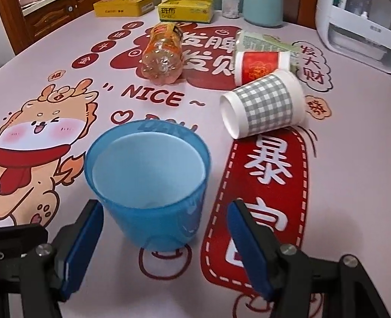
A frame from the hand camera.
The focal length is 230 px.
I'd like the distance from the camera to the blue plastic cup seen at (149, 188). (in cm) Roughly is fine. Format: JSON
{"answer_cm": 12}
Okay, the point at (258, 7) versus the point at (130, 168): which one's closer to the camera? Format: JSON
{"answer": "point at (130, 168)"}
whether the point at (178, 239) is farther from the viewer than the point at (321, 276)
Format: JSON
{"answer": true}
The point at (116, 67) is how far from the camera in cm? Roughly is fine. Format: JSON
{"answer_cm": 38}
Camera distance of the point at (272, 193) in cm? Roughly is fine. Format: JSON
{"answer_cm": 23}
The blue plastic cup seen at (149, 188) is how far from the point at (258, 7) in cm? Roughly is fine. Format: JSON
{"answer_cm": 56}
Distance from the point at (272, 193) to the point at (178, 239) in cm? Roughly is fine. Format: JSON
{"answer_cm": 12}
